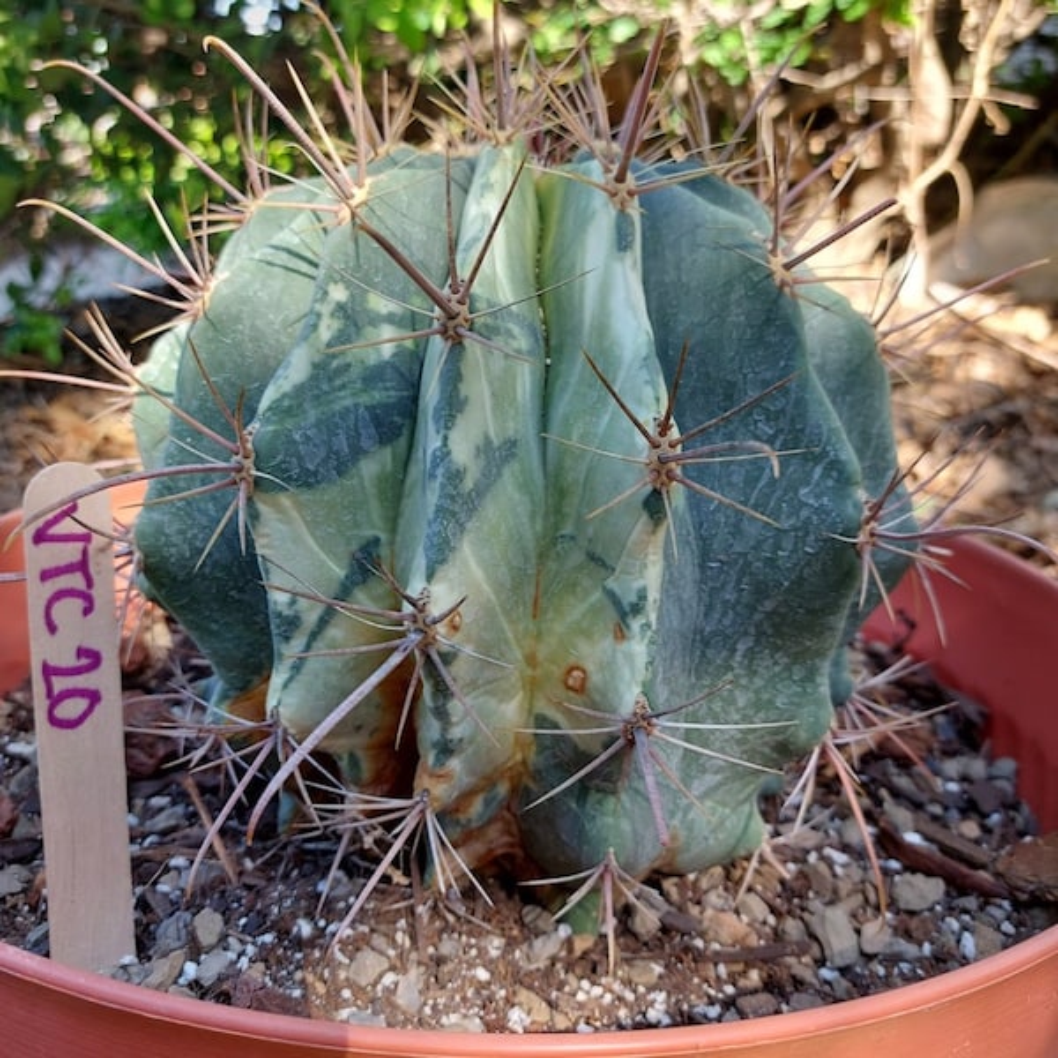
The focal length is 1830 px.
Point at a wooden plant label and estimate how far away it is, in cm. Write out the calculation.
Position in the image: (80, 718)
Edges: (62, 464), (94, 968)
Size in pixels = √((94 − 62)² + (968 − 464)²) = 505 px
True size ≈ 10.8 cm
Distance from the camera = focal length × true size / size in pixels = 1830 × 10.8 / 505 = 39.1 cm
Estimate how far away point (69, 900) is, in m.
0.39
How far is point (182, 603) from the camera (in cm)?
41.8
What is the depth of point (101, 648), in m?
0.39
